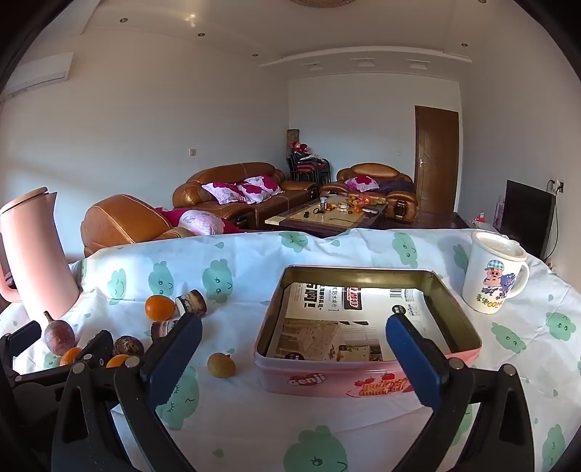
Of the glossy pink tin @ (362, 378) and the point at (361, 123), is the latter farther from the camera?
Yes
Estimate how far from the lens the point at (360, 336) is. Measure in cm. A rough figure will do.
22
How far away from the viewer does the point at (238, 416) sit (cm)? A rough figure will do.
14
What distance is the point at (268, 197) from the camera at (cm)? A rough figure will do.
282
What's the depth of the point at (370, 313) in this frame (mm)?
254
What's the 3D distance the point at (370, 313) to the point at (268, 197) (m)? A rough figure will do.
2.70
